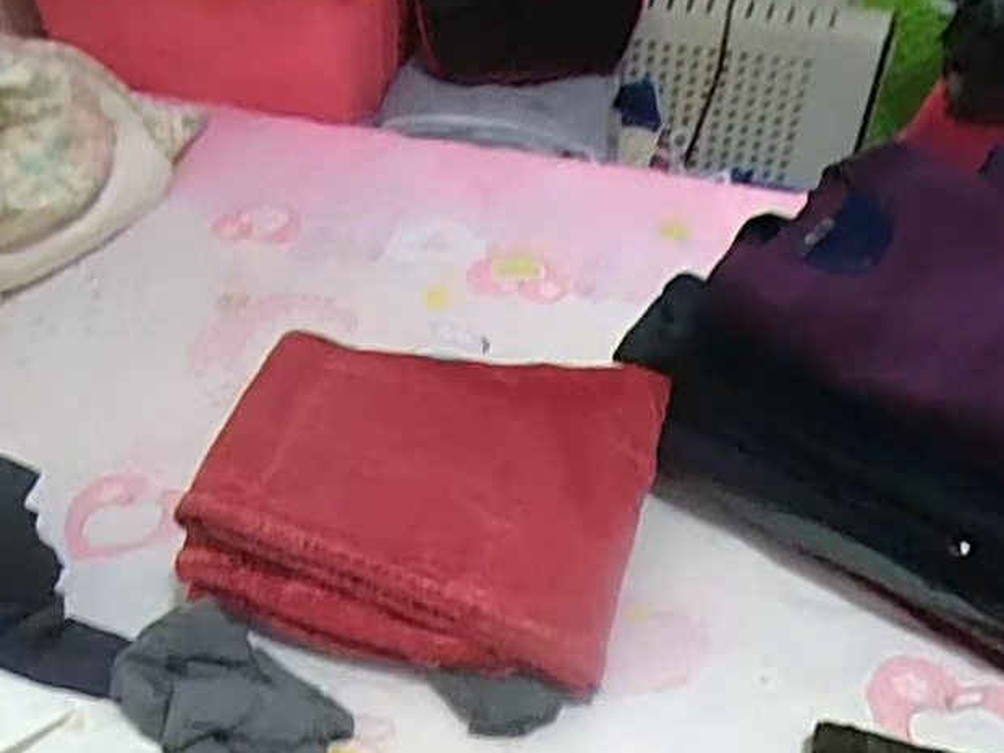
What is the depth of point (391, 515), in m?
0.651
